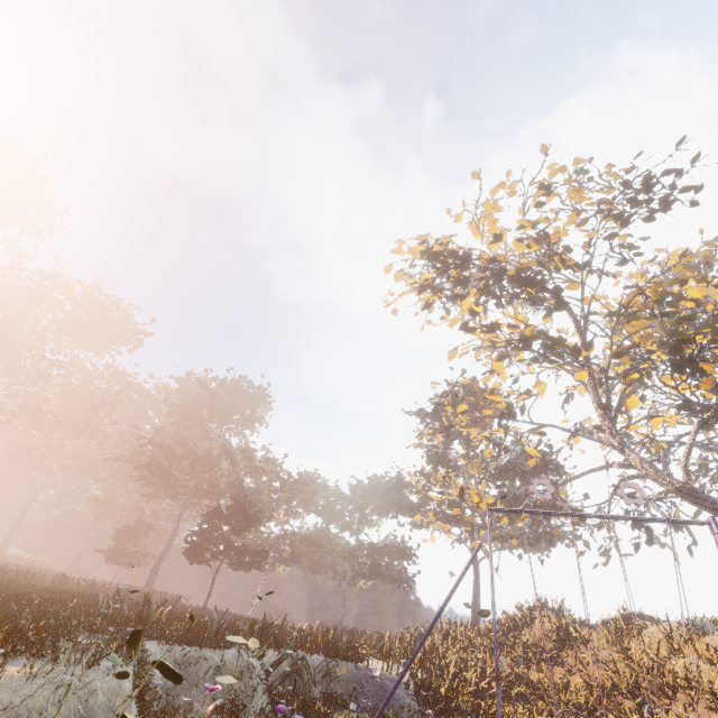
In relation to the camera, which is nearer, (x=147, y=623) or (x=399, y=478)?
(x=147, y=623)

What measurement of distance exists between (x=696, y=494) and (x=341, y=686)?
66.9ft

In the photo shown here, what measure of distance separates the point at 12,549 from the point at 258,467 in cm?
6328

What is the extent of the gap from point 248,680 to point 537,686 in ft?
51.7

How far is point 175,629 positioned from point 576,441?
30.3 metres

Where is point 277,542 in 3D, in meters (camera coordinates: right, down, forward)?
(-10.89, 24.56, 48.06)

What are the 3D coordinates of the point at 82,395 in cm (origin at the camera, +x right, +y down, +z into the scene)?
(-3722, 491, 4831)

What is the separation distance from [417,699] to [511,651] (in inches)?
418

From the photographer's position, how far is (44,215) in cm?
4709

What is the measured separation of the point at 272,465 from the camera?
4922cm

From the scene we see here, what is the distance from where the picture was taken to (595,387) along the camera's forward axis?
24453 millimetres

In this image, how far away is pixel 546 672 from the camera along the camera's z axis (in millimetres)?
17953

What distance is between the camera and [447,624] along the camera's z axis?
2716cm

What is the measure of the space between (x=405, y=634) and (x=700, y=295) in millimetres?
31110

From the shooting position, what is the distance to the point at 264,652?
12.2 meters

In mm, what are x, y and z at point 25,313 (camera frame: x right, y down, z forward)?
(-40470, -5509, 43531)

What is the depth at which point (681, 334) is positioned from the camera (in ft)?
55.1

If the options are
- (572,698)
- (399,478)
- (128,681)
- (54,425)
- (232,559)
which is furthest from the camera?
(54,425)

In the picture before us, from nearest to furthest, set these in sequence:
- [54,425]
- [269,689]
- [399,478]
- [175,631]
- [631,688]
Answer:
[269,689] → [175,631] → [631,688] → [399,478] → [54,425]

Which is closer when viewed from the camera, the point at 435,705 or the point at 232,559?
the point at 435,705

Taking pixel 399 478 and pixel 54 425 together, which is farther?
pixel 54 425

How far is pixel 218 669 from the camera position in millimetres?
10203

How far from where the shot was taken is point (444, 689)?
14016 mm
